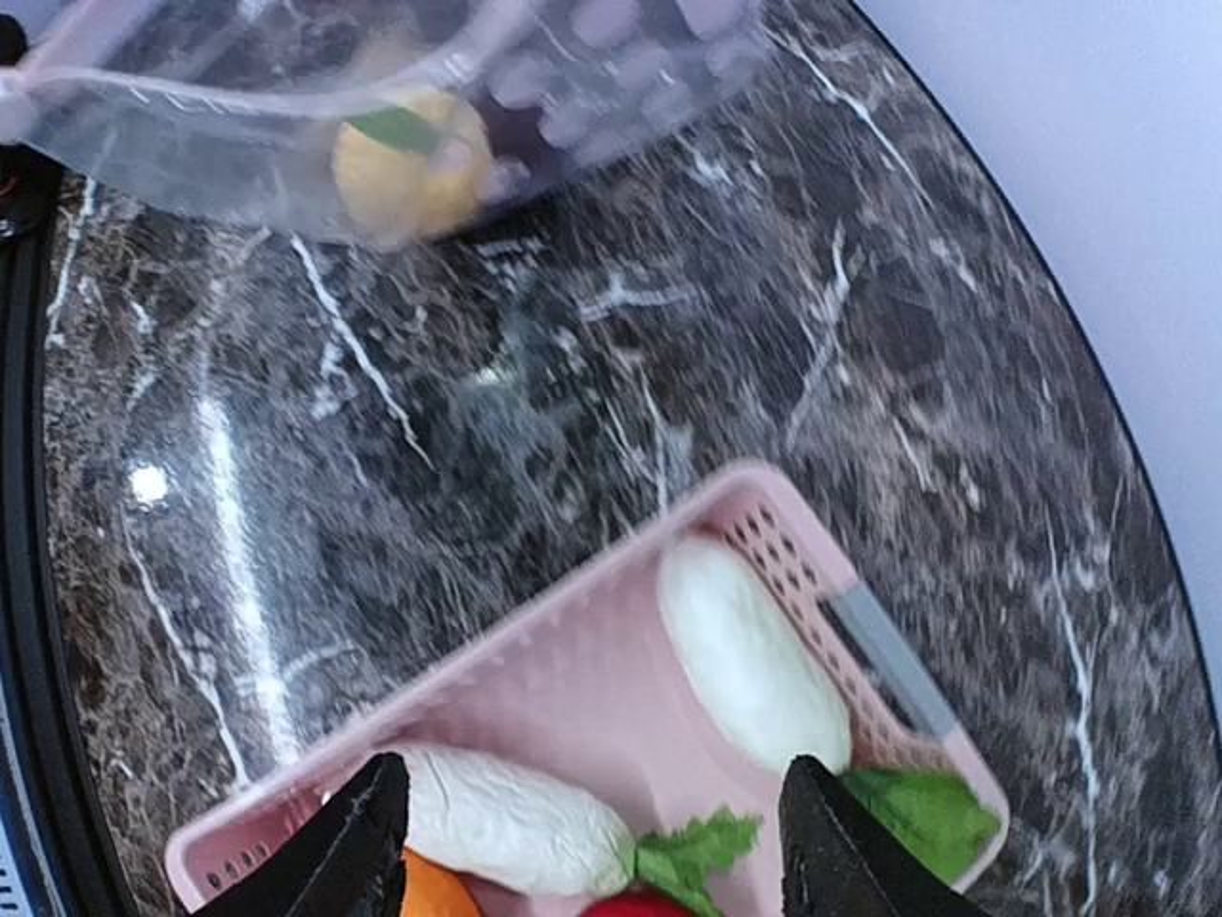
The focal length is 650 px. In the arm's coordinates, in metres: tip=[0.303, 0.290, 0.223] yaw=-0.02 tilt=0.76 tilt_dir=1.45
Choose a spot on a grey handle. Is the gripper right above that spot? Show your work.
Grey handle: pixel (860, 610)
Spot straight below the gripper: (554, 705)
Offset right in the image ~ 0.116 m
Offset up in the image ~ 0.037 m
Image right, in the arm's axes = (cos(yaw), sin(yaw)) = (cos(-0.02), sin(-0.02)) = (1.000, -0.020)
Image up, in the arm's axes = (-sin(yaw), cos(yaw)) = (0.020, 1.000)
Move = offset right * image right + offset up * image up = 0.116 * (1.000, -0.020) + 0.037 * (0.020, 1.000) = (0.117, 0.035) m
New position = tip + move = (0.303, 0.290) + (0.117, 0.035) = (0.420, 0.325) m
Length of the move = sqrt(0.117**2 + 0.035**2) = 0.122 m
Lined up (within 0.02 m)? 0.122 >= 0.02, so no
